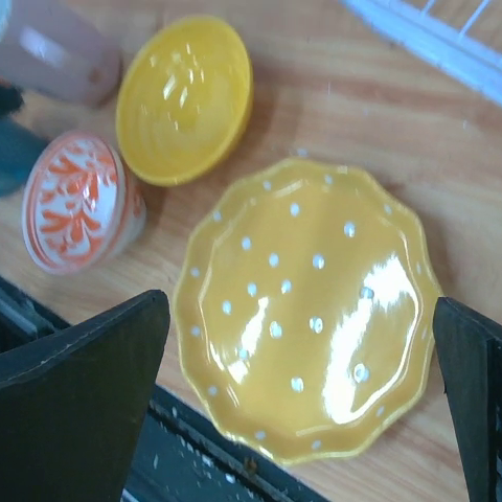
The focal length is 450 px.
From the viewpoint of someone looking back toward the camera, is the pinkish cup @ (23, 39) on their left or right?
Right
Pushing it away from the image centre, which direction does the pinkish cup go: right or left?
Left
